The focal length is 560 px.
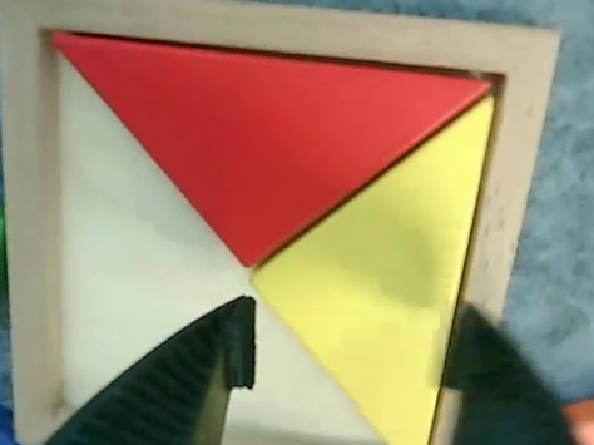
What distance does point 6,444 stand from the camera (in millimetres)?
157

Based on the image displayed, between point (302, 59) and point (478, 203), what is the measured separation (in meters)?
0.051

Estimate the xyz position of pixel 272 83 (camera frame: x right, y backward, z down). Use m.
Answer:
(-0.005, -0.123, -0.030)

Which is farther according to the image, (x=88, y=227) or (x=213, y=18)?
(x=88, y=227)

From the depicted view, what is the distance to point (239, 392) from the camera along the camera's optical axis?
0.500 ft

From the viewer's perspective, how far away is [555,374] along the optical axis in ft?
0.474

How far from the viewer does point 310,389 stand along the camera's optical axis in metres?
0.149

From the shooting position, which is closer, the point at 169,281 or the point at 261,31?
the point at 261,31

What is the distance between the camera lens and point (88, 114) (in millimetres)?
136

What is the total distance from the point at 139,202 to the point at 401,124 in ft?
0.222

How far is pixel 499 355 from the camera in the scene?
0.105 m

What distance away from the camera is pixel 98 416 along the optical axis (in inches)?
3.43

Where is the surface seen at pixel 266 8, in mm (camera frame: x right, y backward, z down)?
(-7, -119, -45)

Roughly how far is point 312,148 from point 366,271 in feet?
0.102

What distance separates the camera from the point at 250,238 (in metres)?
0.133

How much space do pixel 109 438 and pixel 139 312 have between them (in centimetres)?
6.9

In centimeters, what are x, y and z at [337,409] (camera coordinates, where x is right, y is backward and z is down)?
(1.1, -15.0, 4.9)

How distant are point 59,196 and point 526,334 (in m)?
0.122

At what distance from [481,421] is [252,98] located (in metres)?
0.078

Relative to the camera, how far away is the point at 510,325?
14.2 cm

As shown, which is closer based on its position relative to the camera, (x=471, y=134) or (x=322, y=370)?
(x=471, y=134)
